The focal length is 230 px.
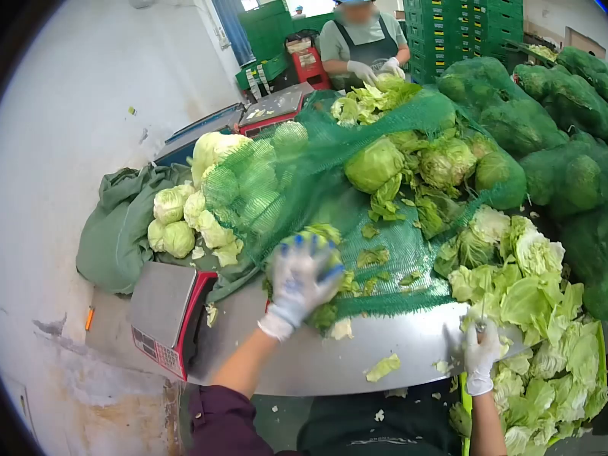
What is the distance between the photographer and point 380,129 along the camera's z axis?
51.1 centimetres

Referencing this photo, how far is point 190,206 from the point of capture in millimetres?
714

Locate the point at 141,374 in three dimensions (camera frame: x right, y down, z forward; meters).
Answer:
(-1.198, 0.987, 1.096)

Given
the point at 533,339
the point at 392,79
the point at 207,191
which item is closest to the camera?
the point at 533,339

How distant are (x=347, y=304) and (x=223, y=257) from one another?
1.189 ft

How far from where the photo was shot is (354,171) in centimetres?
58.4

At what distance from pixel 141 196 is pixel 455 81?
4.794 feet

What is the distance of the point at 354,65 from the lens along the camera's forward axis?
90.2 cm

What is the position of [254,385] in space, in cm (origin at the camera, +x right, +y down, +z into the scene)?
(-9.1, 26.0, 32.1)

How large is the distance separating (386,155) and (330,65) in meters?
0.826

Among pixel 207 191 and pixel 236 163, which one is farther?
pixel 236 163

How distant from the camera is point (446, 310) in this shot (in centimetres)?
42.7

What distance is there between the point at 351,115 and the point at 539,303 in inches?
37.68

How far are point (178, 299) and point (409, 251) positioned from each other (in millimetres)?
609

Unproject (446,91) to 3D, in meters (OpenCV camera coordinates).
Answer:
(0.647, -0.668, 0.814)

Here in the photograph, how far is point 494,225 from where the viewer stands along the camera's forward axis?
465mm

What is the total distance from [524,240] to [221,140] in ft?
3.005

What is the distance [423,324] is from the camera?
0.431 meters

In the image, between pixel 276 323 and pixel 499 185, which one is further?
pixel 499 185

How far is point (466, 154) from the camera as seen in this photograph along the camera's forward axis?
493 millimetres

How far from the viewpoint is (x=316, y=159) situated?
24.43 inches

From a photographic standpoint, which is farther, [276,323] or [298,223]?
[298,223]

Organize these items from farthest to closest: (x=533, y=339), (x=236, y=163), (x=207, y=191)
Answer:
(x=236, y=163)
(x=207, y=191)
(x=533, y=339)
